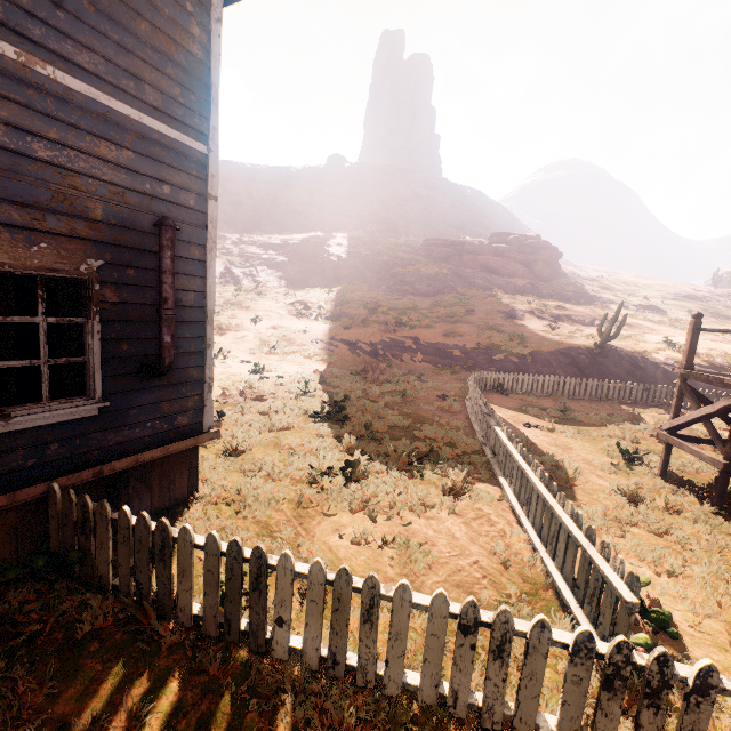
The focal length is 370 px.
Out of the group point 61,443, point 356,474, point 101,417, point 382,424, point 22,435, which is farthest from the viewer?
point 382,424

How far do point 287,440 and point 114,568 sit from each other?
14.1ft

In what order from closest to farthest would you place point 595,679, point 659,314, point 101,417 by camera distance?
point 595,679
point 101,417
point 659,314

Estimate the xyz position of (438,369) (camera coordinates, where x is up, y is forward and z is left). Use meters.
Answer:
(-0.23, 20.80, -4.13)

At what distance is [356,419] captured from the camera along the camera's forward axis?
10156 mm

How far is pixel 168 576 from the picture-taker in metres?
3.45

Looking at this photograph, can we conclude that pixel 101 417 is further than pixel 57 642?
Yes

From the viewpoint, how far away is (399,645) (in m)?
2.92

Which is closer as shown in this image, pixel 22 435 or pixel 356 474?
pixel 22 435

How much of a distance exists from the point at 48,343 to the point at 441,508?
8223mm

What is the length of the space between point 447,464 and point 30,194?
737cm

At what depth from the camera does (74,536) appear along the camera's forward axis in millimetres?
3803

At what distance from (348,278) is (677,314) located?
1323 inches

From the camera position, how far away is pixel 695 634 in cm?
395

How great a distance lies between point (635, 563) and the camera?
16.4 feet

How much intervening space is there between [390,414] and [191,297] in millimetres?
7043

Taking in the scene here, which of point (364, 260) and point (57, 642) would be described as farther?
point (364, 260)

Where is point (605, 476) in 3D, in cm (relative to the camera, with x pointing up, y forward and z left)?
(-240, 786, -517)

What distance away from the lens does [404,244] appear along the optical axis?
51000mm

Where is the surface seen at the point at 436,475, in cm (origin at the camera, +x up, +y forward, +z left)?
(-213, 707, -138)

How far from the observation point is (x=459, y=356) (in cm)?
2142

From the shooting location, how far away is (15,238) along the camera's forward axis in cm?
338

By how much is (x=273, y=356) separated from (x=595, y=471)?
52.2ft
